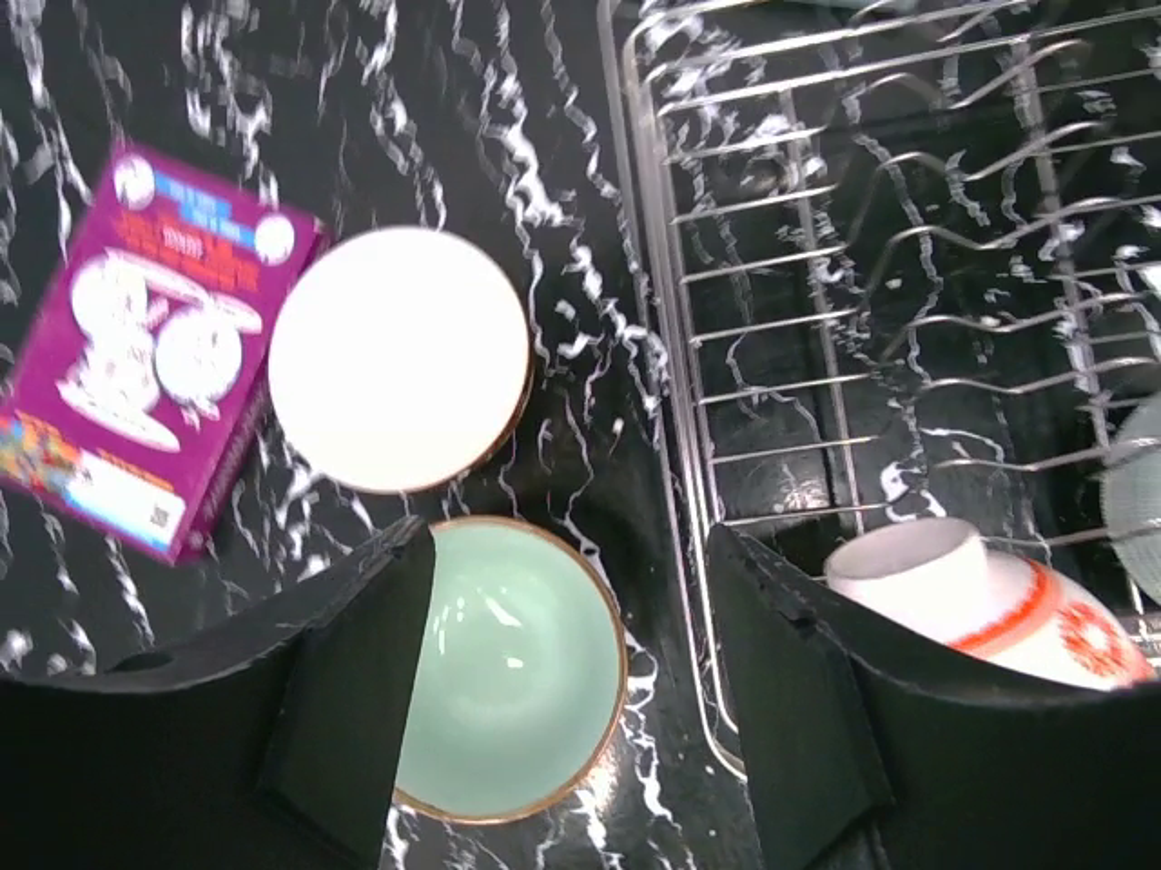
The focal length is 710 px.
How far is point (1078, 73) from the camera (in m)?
0.347
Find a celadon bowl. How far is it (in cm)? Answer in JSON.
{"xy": [517, 696], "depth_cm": 31.1}
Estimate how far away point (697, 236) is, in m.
0.368
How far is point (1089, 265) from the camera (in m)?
0.338
